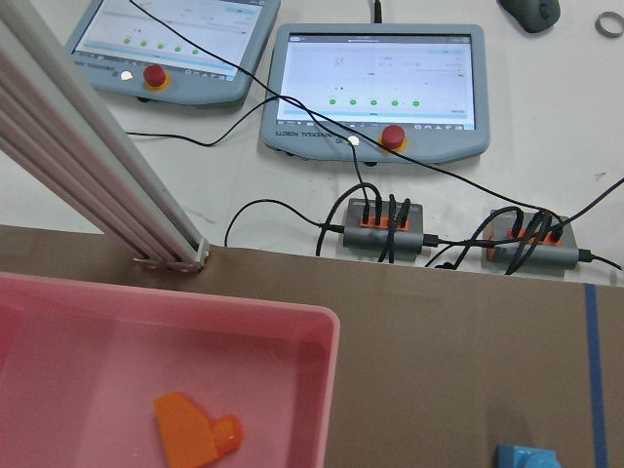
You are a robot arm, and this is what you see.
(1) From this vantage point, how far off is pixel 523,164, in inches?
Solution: ~23.4 inches.
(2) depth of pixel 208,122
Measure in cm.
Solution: ~65.3 centimeters.
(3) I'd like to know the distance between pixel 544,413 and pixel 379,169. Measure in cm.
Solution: ~34.3 centimeters.
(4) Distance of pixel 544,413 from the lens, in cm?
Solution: ~38.4 centimeters.
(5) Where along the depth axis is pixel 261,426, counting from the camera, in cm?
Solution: ~38.9 centimeters.
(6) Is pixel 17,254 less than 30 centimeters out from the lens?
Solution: No.
